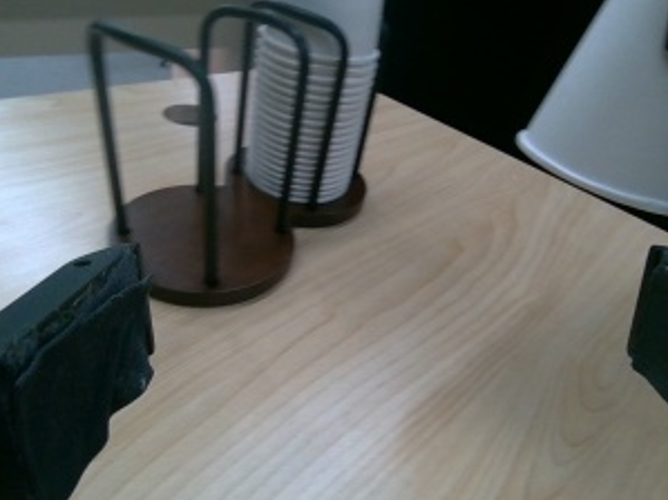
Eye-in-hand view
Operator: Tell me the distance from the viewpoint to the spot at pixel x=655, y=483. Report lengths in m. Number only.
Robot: 0.219
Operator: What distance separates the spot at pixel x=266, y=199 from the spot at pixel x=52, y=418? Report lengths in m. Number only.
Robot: 0.276
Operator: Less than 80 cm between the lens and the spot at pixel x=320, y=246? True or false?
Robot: true
